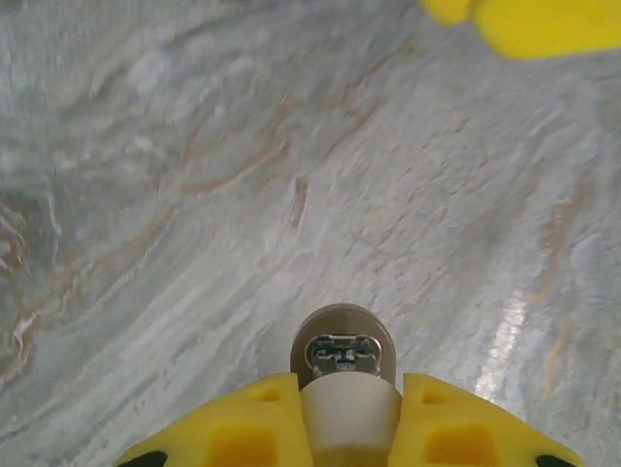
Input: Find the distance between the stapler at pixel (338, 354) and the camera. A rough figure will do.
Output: The camera is 0.10 metres from the stapler at pixel (338, 354).
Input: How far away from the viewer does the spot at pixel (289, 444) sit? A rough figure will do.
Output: The camera is 0.07 metres from the spot at pixel (289, 444).
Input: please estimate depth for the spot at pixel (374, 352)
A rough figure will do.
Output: Its depth is about 0.10 metres.
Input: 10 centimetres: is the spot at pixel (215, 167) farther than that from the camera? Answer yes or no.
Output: Yes.
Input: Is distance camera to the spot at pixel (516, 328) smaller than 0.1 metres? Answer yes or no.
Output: No.
